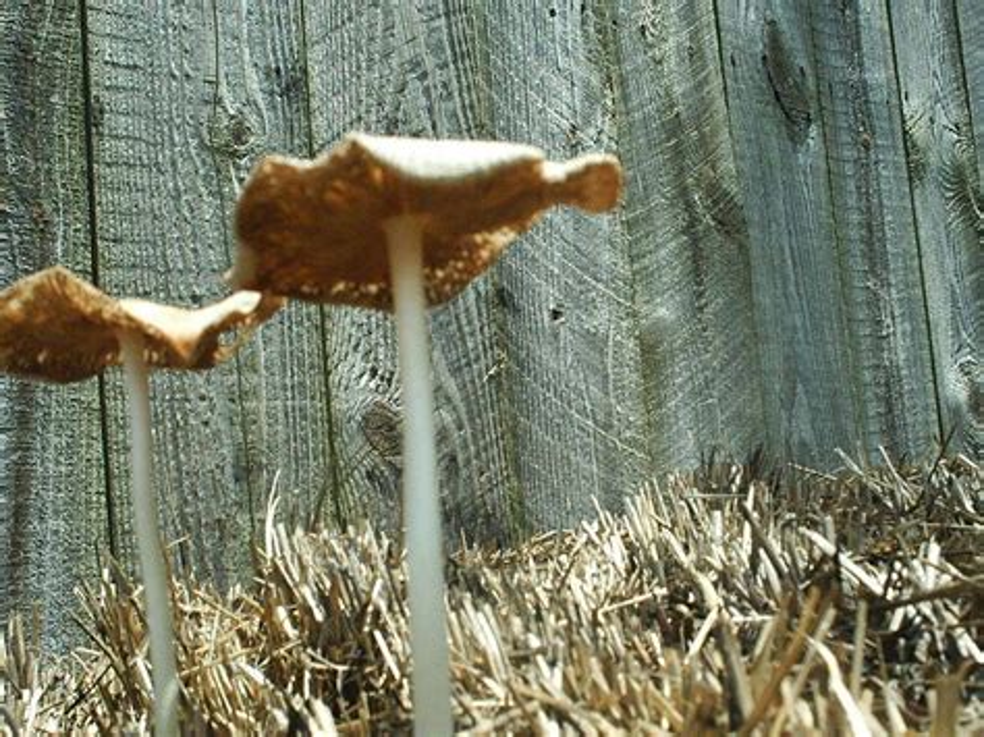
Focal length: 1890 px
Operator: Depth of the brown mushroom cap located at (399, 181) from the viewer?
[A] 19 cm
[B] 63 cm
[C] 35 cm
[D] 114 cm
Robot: C
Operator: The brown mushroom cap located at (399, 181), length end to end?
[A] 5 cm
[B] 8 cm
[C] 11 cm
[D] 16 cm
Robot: B
